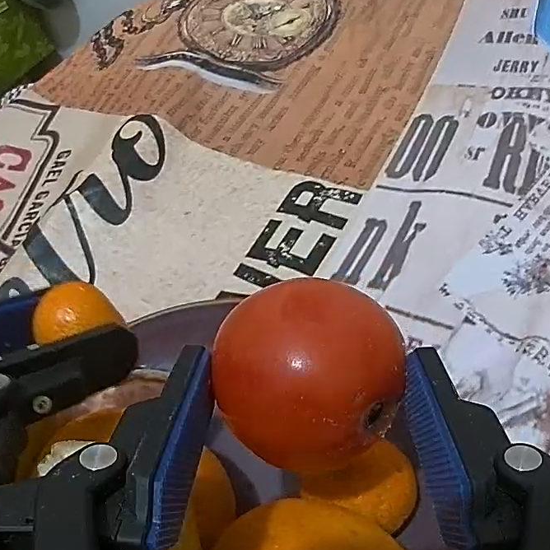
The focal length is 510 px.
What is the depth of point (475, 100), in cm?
29.6
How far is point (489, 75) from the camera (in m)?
0.306
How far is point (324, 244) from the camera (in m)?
0.255
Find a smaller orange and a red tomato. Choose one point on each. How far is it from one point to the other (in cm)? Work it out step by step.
Smaller orange: pixel (69, 310), depth ≈ 14.3 cm
Red tomato: pixel (307, 366), depth ≈ 10.5 cm
Offset across the image ≈ 7.2 cm
Depth offset = 14.3 − 10.5 = 3.8 cm
Total distance = √(offset across the image² + depth offset²) = √(7.2² + 3.8²) = 8.1 cm
